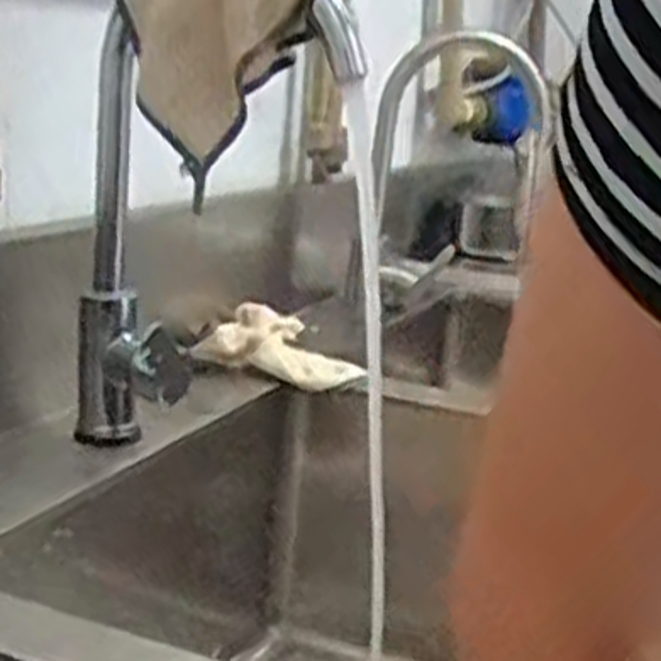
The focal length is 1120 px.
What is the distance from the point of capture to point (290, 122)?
131.8 cm

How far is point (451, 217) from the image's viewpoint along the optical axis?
1903 mm

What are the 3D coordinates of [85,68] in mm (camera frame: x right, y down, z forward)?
(-202, -214, 932)

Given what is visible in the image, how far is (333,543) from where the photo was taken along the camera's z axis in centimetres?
121.4

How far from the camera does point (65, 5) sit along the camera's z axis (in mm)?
889

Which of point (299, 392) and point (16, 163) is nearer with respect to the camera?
point (16, 163)

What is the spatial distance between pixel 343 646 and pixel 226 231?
1.534 ft

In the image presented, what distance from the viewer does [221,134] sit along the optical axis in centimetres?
75.2

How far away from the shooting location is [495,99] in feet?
6.386

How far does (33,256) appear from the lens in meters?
0.879

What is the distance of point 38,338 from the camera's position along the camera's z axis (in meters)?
0.919

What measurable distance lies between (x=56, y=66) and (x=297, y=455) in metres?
0.425

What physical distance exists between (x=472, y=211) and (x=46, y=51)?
1157 mm

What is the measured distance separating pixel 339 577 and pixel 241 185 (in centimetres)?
44.5

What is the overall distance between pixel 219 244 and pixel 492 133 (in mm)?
846

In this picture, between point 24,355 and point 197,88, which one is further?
point 24,355

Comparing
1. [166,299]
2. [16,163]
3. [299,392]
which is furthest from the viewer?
[166,299]

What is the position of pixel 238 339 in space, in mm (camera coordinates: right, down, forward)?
(-90, 9, 1082)

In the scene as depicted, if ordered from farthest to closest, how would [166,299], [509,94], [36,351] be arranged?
1. [509,94]
2. [166,299]
3. [36,351]

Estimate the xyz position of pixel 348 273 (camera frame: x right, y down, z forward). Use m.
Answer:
(0.023, -0.072, 1.451)

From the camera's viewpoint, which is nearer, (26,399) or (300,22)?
(300,22)

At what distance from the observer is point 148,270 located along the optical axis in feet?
3.674

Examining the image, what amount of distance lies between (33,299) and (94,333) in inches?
3.59
